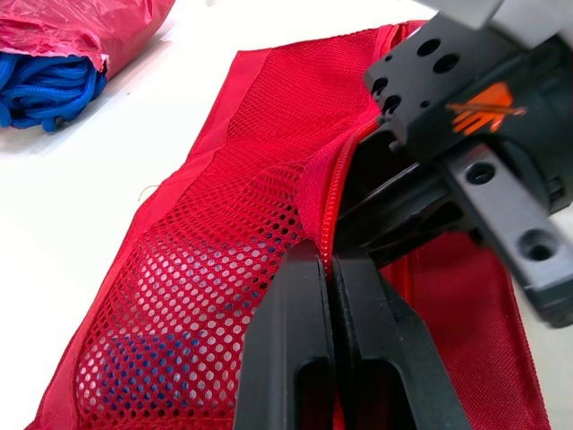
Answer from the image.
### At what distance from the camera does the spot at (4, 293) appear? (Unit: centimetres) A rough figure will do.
18 centimetres

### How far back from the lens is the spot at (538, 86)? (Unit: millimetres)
81 millimetres

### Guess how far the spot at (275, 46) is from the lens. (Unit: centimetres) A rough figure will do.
32 centimetres

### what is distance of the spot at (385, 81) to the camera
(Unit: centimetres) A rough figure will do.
10 centimetres

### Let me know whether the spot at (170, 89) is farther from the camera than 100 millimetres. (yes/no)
yes

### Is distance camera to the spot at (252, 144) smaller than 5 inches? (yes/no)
no

